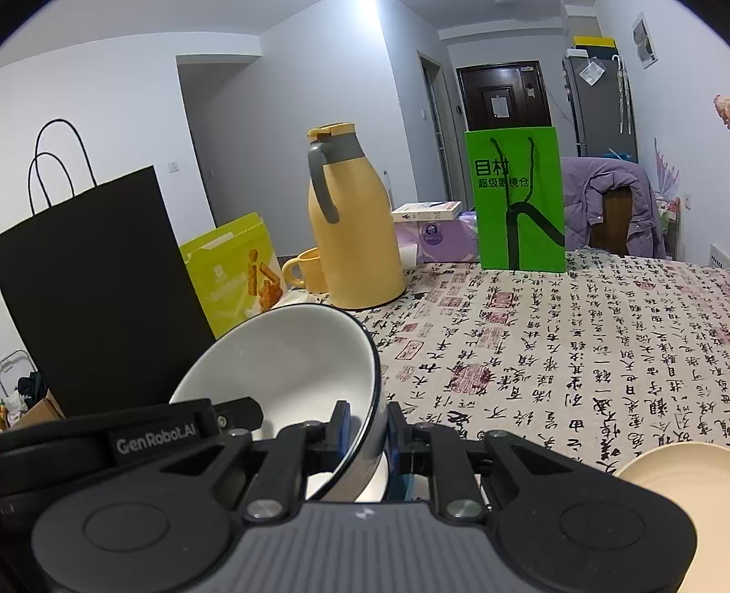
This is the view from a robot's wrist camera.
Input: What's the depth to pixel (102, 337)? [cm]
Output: 32.6
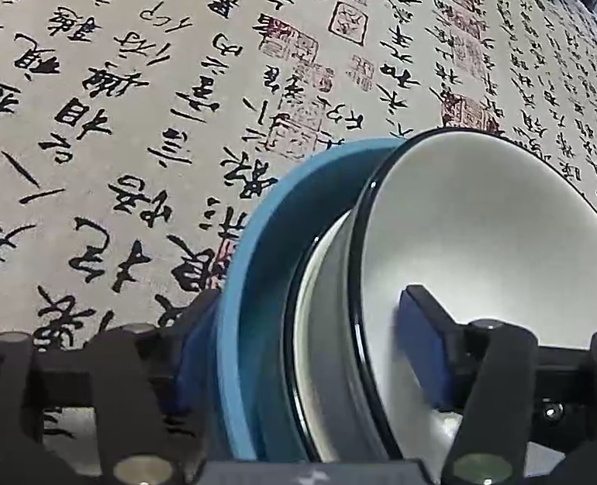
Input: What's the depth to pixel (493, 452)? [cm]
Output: 6.8
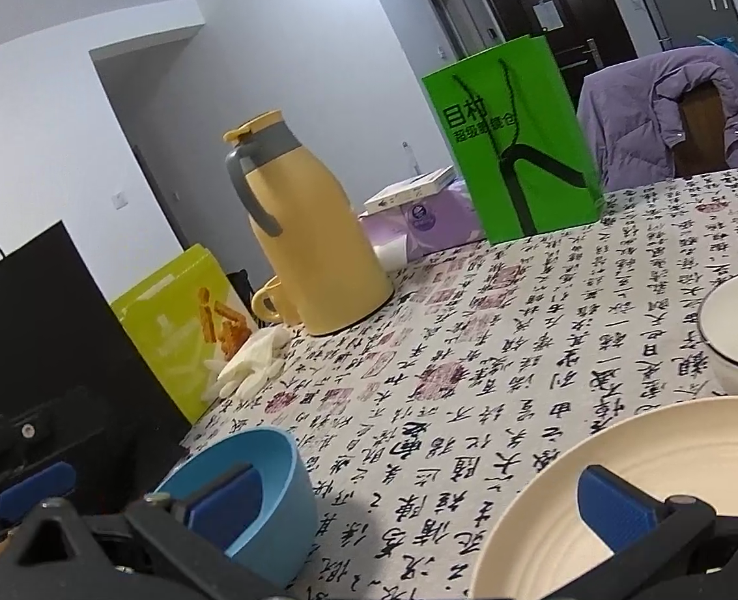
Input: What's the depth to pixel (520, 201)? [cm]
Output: 67.2
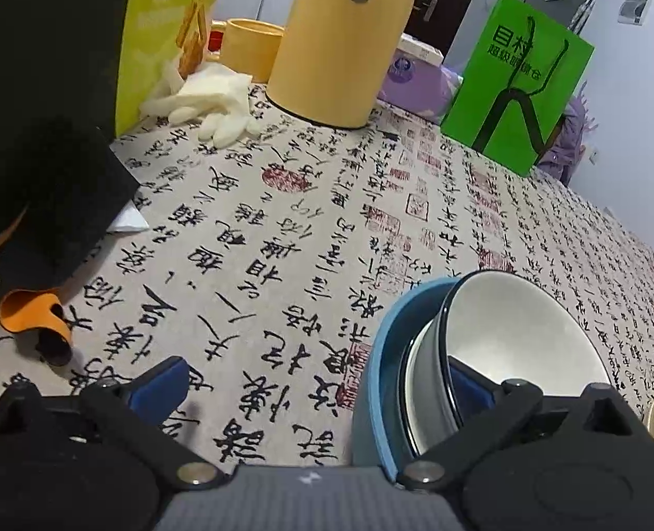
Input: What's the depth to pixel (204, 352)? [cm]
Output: 19.5
